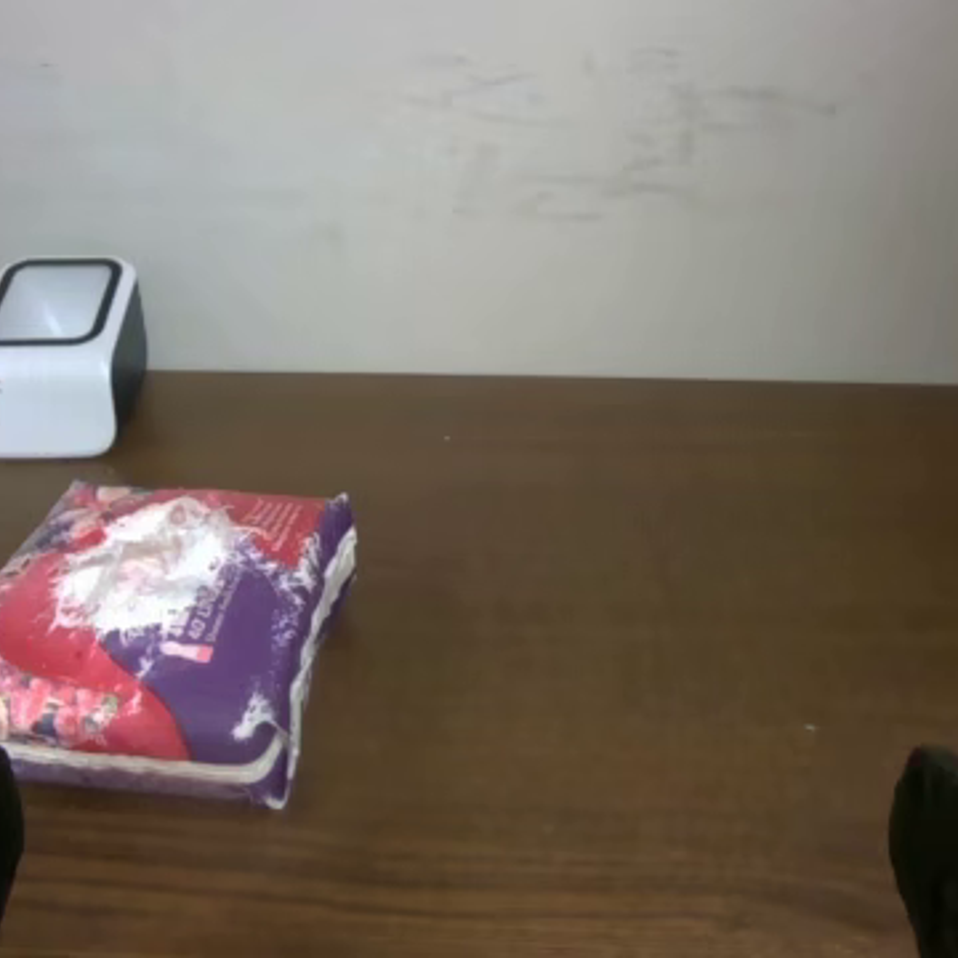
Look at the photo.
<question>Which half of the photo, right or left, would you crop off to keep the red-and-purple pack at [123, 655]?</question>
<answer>right</answer>
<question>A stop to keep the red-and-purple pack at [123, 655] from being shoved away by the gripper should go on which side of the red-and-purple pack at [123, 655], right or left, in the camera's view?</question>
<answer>left</answer>
